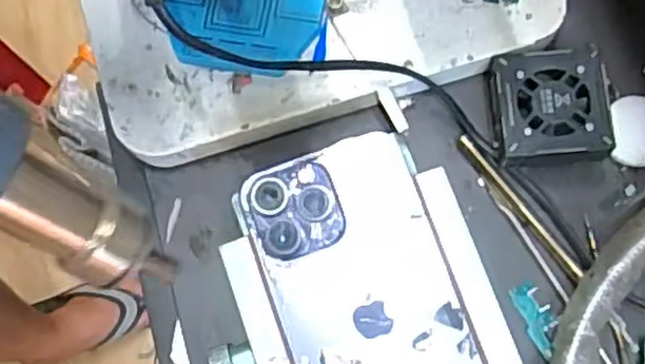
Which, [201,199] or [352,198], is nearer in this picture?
[352,198]

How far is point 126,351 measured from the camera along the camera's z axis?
1150 millimetres

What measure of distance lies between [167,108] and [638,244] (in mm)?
253

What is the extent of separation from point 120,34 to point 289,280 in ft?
0.574

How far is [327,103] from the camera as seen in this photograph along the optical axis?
1.281ft

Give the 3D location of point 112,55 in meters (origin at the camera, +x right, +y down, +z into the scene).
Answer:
(-0.113, -0.068, 0.402)

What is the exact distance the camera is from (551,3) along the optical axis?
39.2 centimetres

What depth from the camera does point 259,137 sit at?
403mm

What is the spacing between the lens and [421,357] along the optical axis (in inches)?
12.24

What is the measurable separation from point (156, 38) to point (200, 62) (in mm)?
31

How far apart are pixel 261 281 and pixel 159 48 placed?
0.152 metres

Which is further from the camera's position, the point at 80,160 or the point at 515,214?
the point at 80,160

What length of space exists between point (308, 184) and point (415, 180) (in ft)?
0.158

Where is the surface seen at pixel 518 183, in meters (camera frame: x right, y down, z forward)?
(0.105, 0.001, 0.393)

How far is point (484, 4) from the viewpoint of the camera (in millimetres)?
395

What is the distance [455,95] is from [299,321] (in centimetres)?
16.6

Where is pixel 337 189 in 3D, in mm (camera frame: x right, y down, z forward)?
(7, 3, 330)

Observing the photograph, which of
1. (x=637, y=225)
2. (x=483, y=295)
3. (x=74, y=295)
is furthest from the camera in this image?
(x=74, y=295)

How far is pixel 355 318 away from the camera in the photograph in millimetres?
318

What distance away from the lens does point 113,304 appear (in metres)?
1.110

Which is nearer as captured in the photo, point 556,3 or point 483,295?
point 483,295

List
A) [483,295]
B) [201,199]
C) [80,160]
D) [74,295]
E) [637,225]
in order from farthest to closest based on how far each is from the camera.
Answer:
[74,295] → [80,160] → [201,199] → [637,225] → [483,295]

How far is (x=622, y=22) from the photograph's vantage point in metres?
0.412
